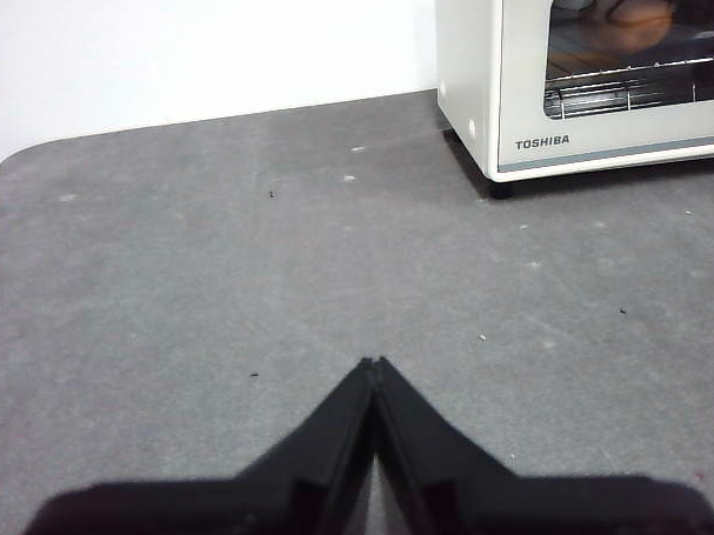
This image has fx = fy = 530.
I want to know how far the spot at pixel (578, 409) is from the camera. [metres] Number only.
0.257
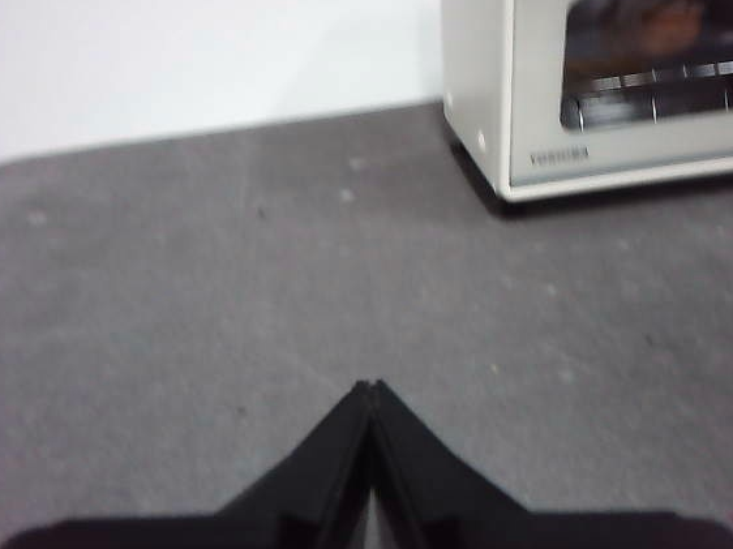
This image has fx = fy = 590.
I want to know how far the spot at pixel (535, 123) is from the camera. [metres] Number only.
0.399
